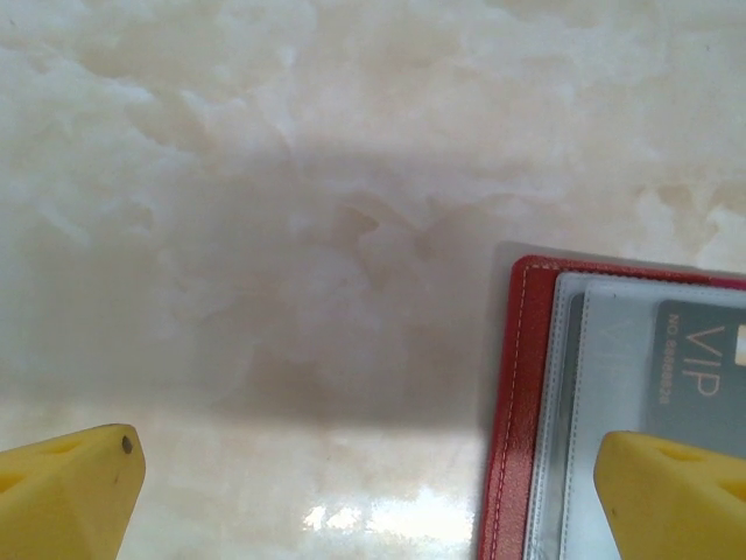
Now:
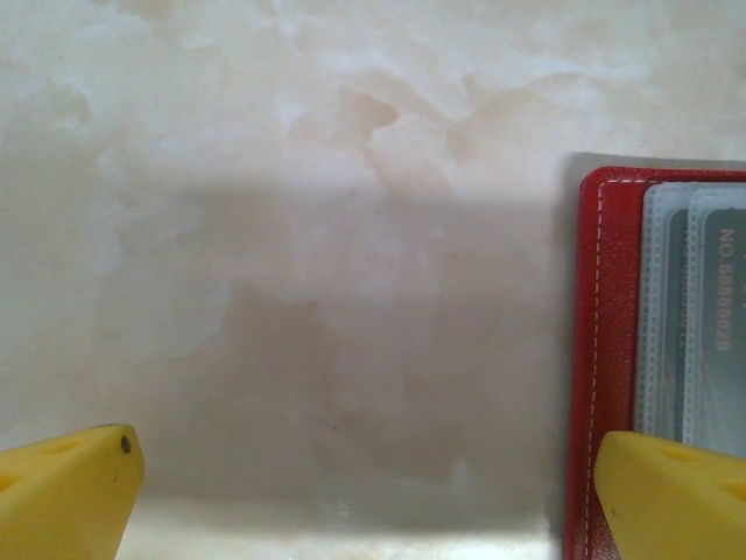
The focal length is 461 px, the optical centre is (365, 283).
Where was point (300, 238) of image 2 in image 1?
[305, 315]
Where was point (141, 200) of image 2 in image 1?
[189, 286]
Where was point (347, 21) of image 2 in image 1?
[341, 157]
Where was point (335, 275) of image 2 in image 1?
[330, 343]
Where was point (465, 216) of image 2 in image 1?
[428, 299]
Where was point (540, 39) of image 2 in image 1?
[483, 169]
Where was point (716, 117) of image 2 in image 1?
[617, 226]
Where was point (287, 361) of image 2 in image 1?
[294, 407]
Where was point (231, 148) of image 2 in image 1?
[255, 249]
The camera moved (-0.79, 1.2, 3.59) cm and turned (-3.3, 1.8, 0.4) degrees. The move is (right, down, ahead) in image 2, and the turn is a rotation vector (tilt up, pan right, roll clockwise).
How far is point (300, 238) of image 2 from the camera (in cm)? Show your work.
In image 1: (305, 315)
Lens distortion: small
Without the rotation = (305, 315) rotated by (3.3, -1.8, -0.4) degrees = (290, 289)
Parallax in y = 289 - 238 = 51 px
Pixels from centre = 289 - 283 = 6 px
Depth = (focal length · move down - pixels from centre · move ahead) / parallax = (461 · 1.2 - 6 · 3.59) / 51 = (553.2 - 21.54) / 51 = 531.66 / 51 = 10.4 cm
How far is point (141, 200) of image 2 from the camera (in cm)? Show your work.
In image 1: (189, 286)
Lens distortion: small
Without the rotation = (189, 286) rotated by (3.3, -1.8, -0.4) degrees = (172, 261)
Parallax in y = 261 - 200 = 61 px
Pixels from centre = 261 - 283 = -22 px
Depth = (focal length · move down - pixels from centre · move ahead) / parallax = (461 · 1.2 - (-22) · 3.59) / 61 = (553.2 - (-78.98)) / 61 = 632.18 / 61 = 10.4 cm
